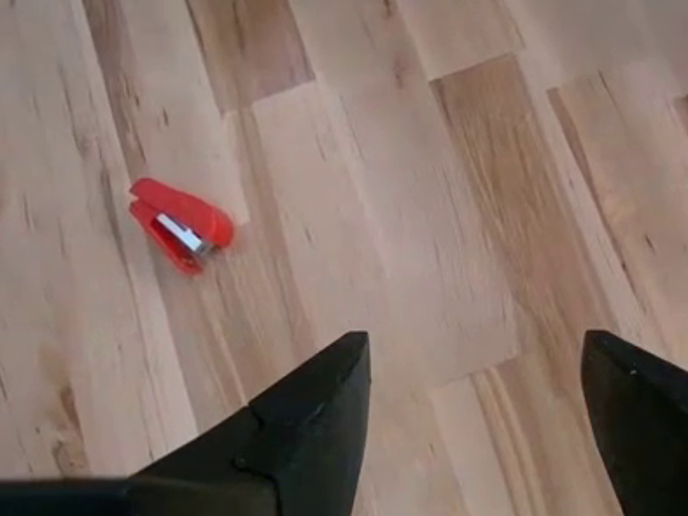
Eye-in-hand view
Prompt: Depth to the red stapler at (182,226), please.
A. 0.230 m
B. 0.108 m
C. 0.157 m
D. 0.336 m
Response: A

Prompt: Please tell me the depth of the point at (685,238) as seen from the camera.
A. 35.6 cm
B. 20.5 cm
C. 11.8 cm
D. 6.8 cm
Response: B

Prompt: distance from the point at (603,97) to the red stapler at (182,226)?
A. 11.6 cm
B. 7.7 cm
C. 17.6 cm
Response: C

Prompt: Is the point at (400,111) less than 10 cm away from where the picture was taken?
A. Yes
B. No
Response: B

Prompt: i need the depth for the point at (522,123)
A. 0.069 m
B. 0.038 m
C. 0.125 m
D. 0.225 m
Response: D

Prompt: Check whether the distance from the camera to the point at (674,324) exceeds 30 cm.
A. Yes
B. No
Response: B

